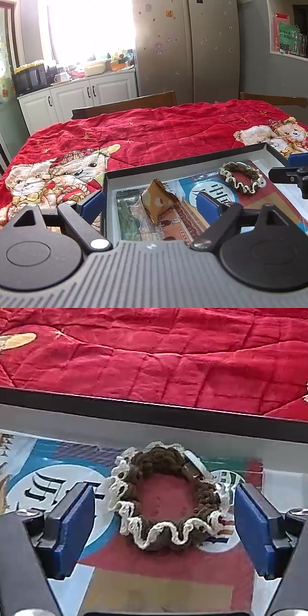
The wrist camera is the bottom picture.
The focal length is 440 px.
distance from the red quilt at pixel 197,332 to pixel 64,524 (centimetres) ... 36.1
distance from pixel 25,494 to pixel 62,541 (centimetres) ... 18.8
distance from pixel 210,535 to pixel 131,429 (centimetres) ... 9.4
